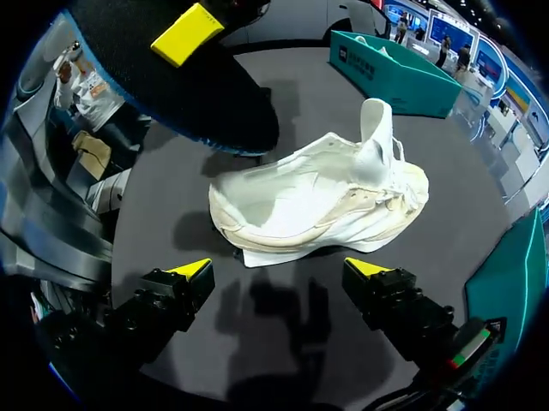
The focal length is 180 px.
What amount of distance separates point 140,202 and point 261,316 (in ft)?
0.963

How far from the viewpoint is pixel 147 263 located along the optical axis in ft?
0.718

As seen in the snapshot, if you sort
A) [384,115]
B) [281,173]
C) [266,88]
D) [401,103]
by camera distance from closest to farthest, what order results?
1. [384,115]
2. [281,173]
3. [401,103]
4. [266,88]

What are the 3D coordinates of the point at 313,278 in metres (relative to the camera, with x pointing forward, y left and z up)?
(0.203, -0.043, -0.099)

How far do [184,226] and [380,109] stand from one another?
28.1 centimetres

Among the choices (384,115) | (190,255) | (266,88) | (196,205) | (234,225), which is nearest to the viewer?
(384,115)

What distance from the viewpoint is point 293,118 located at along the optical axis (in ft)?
1.146

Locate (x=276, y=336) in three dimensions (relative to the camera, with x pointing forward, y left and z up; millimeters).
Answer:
(170, 2, -167)

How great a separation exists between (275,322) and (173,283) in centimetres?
16.8

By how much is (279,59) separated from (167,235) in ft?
2.293

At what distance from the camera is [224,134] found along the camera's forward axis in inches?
3.43

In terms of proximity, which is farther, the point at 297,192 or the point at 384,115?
the point at 297,192

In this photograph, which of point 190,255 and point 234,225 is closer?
point 234,225

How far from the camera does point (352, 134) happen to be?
1.046 ft

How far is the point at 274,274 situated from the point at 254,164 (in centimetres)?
17.4

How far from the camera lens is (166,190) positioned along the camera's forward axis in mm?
284

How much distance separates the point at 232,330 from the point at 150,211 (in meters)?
0.236

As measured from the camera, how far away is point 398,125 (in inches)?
13.02

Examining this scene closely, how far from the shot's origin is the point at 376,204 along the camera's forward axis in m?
0.148

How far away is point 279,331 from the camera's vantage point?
0.173 m

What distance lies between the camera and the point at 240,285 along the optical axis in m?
0.204

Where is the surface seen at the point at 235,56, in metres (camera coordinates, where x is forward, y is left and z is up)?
(0.641, 0.200, 0.652)

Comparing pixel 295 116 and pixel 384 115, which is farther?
pixel 295 116
